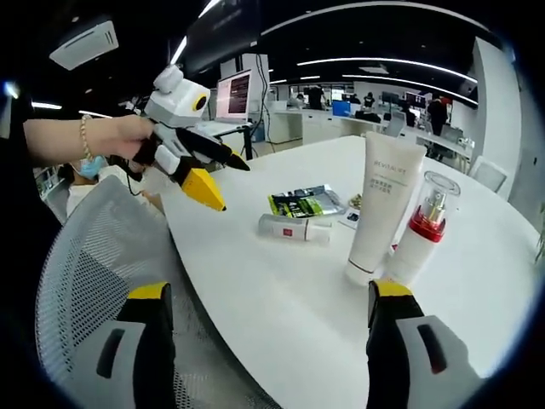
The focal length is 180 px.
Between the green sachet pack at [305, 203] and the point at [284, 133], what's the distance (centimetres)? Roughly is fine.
373 cm.
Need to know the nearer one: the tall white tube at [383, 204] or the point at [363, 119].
The tall white tube at [383, 204].
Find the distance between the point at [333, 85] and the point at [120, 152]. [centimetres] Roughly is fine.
620 cm.
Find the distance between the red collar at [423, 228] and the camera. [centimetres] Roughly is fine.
11 cm.
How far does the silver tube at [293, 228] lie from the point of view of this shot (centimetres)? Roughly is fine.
29 cm.
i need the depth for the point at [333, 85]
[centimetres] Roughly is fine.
458 cm.
